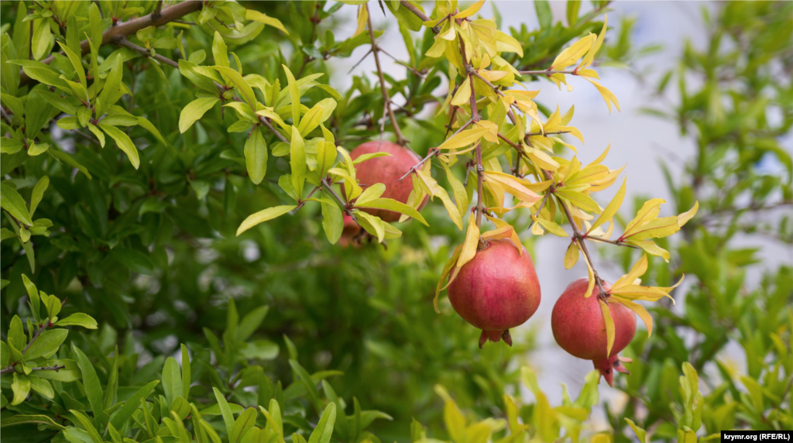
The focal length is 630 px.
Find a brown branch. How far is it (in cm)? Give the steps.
Pixel: (383, 82)
Edges: (364, 5), (399, 144)
Apparent size = sqrt((399 - 364)^2 + (144 - 5)^2) = 143 px
Real size: about 13.9 cm
Depth = focal length * real size / apparent size = 630 * 13.9 / 143 = 61.2 cm
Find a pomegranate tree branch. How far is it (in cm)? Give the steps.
Pixel: (479, 143)
Edges: (461, 39), (482, 242)
Apparent size = sqrt((482 - 461)^2 + (242 - 39)^2) = 204 px
Real size: about 16.7 cm
Depth = focal length * real size / apparent size = 630 * 16.7 / 204 = 51.6 cm
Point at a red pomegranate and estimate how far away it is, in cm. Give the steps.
Pixel: (496, 290)
Edges: (480, 347), (510, 240)
Apparent size = sqrt((510 - 480)^2 + (347 - 240)^2) = 111 px
Real size: about 8.8 cm
Depth = focal length * real size / apparent size = 630 * 8.8 / 111 = 49.9 cm
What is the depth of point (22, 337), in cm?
52.5
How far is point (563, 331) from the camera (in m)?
0.523
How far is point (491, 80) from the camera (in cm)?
52.9
